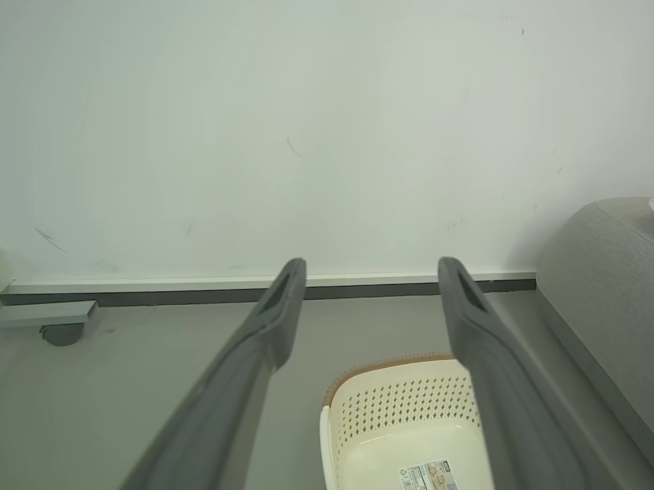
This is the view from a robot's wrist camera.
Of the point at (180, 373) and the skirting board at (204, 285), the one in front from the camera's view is the point at (180, 373).
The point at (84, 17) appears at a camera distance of 0.501 metres.
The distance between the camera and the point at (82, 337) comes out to 0.664 metres.
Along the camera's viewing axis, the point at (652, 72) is 0.562 metres out.
